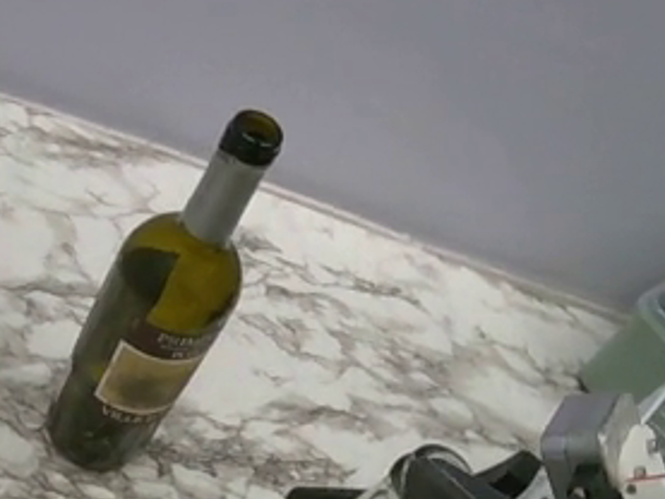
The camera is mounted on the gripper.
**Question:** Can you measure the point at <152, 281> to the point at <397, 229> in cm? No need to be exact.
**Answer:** 49

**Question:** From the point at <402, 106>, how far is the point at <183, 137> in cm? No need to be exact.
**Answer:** 20

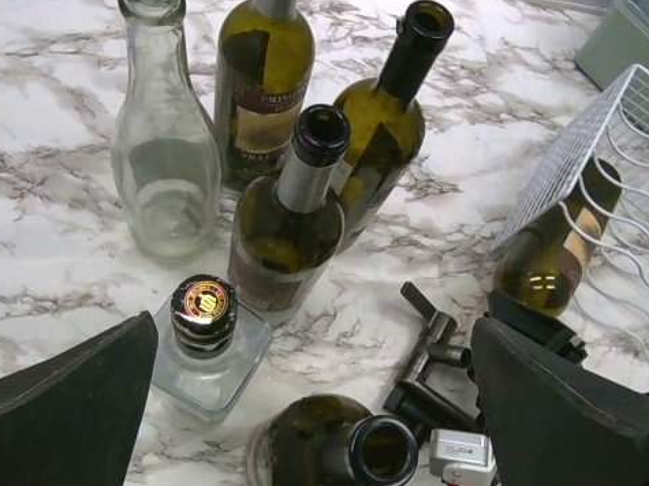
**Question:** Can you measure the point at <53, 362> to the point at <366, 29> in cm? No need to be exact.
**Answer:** 66

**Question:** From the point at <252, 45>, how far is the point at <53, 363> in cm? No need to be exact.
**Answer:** 33

